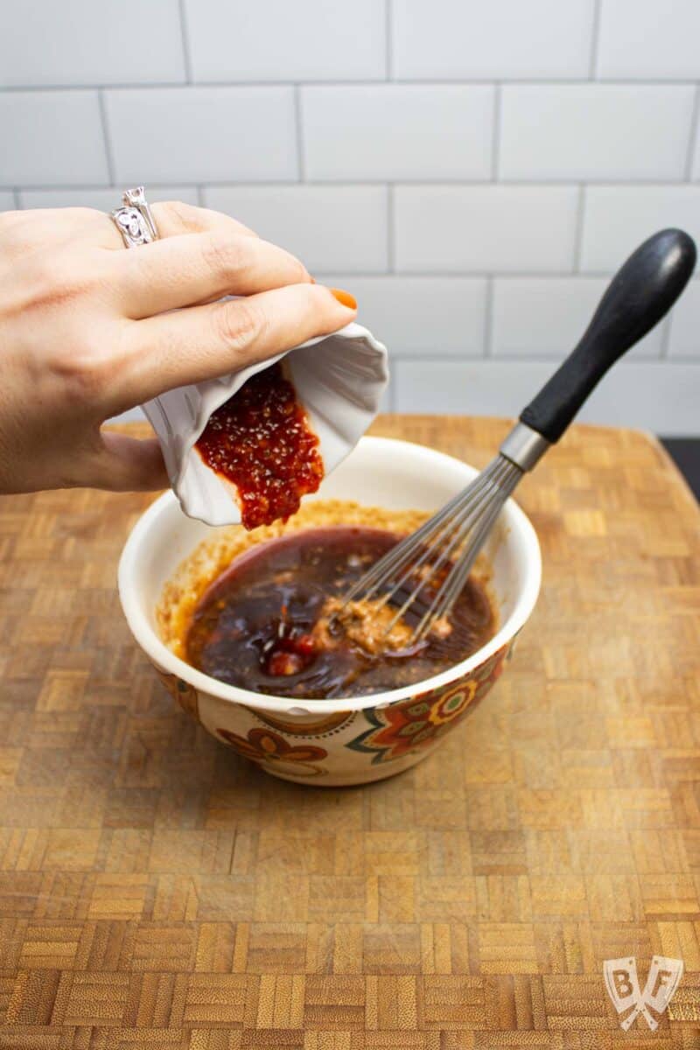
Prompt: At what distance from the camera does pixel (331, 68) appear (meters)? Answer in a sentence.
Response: In this image, the depth of pixel (331, 68) is roughly 1.098 metres.

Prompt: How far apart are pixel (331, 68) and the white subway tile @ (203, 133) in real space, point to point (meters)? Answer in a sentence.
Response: As the crow flies, pixel (331, 68) to the white subway tile @ (203, 133) is 0.106 metres.

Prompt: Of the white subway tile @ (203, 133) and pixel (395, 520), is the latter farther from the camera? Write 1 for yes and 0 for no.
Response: 0

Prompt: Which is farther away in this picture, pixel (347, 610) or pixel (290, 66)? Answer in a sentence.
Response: Between pixel (347, 610) and pixel (290, 66), the object deeper in the scene is pixel (290, 66).

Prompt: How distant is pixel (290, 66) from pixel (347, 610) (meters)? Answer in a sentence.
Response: distance from pixel (347, 610) to pixel (290, 66) is roughly 0.482 metres

